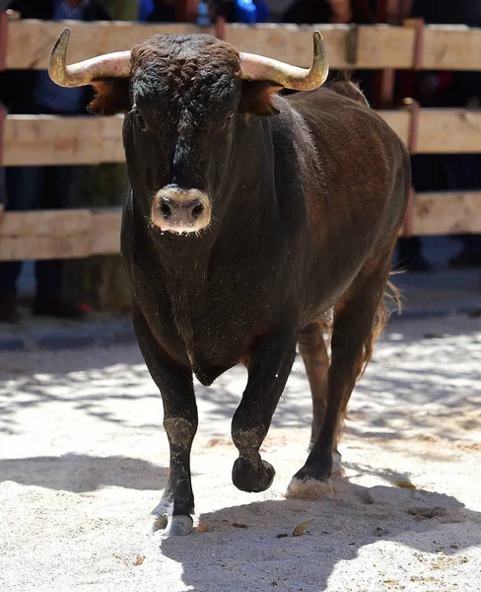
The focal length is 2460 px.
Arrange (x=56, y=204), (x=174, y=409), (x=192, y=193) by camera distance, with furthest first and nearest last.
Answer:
(x=56, y=204)
(x=174, y=409)
(x=192, y=193)

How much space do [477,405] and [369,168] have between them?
3.19 m

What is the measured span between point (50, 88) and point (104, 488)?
6.72 m

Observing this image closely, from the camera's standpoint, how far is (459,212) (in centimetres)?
1969

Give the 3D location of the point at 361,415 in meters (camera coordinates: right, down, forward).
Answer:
(0.67, 0.66, 13.60)

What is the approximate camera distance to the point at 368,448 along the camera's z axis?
12.2 meters

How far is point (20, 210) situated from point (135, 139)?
831 centimetres

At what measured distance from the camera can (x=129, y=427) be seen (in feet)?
42.0

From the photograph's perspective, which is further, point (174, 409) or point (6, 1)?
point (6, 1)

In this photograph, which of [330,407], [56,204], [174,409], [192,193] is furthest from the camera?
[56,204]

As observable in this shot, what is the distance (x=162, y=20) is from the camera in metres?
18.1

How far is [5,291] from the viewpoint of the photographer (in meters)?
16.8

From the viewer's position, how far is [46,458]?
11430mm

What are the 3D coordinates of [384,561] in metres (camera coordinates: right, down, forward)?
(0.50, 0.93, 8.58)

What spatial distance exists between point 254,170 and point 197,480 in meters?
2.08

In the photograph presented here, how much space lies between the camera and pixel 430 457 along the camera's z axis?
38.8 ft

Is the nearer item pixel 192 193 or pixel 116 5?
pixel 192 193

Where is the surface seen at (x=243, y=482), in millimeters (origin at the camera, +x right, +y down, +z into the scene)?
(13, 691, 9109)

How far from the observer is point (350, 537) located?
30.2ft

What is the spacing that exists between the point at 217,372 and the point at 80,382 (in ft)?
18.6

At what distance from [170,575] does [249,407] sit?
99 centimetres

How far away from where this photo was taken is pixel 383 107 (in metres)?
19.2

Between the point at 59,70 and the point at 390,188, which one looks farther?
the point at 390,188
